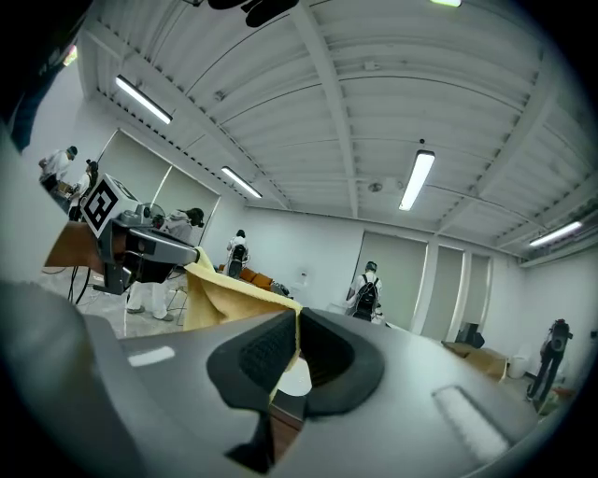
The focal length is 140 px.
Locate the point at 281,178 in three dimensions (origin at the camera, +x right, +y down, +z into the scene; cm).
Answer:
(-36.0, -134.9, 300.1)

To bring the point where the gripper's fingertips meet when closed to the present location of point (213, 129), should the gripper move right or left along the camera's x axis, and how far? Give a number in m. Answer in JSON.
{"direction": "left", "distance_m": 1.374}

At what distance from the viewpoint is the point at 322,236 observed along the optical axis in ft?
12.271

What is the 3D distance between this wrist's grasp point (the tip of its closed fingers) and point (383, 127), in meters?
1.958

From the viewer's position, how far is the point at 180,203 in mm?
3302

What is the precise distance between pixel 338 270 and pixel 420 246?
213.7 cm

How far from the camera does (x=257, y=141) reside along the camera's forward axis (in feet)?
6.610

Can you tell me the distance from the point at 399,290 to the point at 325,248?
205.4cm

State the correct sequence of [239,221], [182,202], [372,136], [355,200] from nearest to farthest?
[372,136], [355,200], [182,202], [239,221]

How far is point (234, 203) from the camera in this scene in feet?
15.774

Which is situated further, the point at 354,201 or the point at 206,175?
the point at 206,175

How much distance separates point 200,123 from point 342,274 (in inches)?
159.37

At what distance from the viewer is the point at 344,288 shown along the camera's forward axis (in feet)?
10.270

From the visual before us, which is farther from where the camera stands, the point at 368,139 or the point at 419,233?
the point at 419,233

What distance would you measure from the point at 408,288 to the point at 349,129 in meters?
3.361

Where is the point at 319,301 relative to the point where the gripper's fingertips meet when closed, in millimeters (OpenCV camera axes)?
(521, 1451, 3144)

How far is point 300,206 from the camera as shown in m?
4.028

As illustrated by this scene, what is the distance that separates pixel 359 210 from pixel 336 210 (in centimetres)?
56.9

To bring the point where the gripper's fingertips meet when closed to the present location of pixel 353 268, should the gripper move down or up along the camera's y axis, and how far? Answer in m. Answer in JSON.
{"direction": "down", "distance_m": 0.641}

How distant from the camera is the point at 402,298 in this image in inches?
104.46

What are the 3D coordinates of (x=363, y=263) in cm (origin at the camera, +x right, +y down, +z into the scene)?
(157.3, 59.5, 321.7)

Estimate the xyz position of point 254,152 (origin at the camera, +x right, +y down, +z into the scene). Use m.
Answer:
(-0.798, -1.602, 2.318)

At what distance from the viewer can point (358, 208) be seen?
3274 millimetres

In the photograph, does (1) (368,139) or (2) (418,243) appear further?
(2) (418,243)

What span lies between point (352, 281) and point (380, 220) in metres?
1.564

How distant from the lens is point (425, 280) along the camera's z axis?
2487 mm

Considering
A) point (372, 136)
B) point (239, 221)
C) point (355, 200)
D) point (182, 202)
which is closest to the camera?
point (372, 136)
